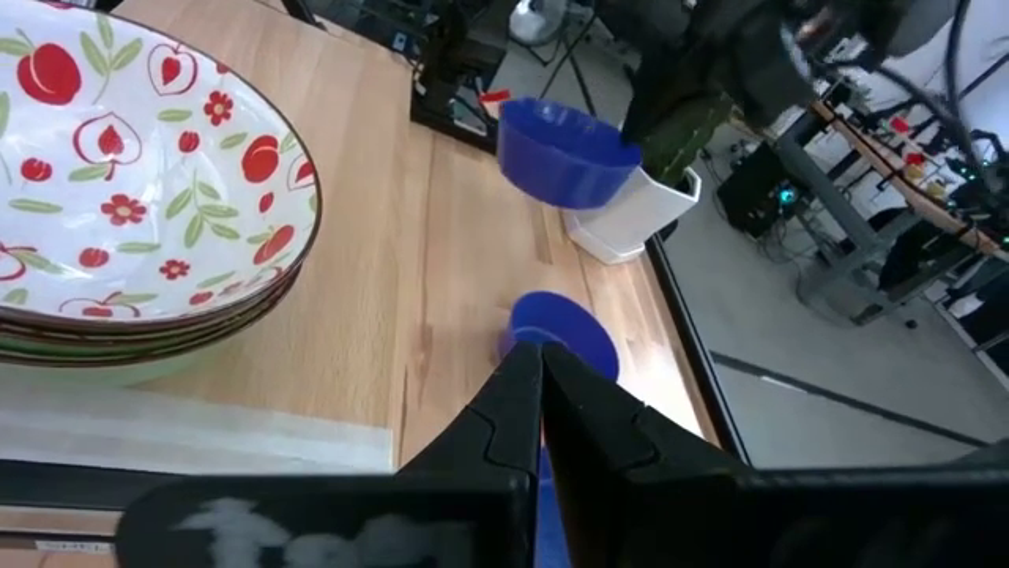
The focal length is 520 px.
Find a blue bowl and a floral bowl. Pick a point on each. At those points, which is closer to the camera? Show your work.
Blue bowl: at (565, 160), depth ≈ 37.4 cm
Floral bowl: at (163, 207), depth ≈ 19.4 cm
Compare the depths: 19.4 < 37.4
Closer to the camera: floral bowl
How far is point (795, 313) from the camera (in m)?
3.253
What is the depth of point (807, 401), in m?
2.609
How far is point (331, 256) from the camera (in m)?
0.272
